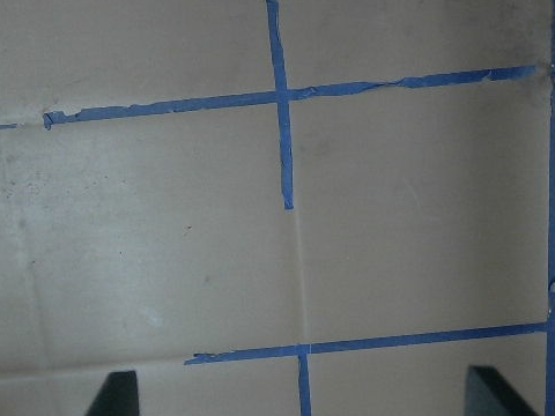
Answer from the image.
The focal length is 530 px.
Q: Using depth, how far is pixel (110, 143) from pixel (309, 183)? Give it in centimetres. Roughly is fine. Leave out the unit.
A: 18
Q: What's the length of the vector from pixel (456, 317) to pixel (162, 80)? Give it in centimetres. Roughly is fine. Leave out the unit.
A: 35
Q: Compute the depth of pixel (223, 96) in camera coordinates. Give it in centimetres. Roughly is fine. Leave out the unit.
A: 46
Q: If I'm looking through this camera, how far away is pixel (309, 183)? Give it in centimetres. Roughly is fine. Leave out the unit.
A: 48
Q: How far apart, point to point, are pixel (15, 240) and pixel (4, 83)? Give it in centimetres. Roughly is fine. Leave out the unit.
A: 14
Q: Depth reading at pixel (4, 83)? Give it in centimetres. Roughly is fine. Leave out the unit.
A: 45
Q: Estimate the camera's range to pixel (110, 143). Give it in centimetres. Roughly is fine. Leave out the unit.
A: 46
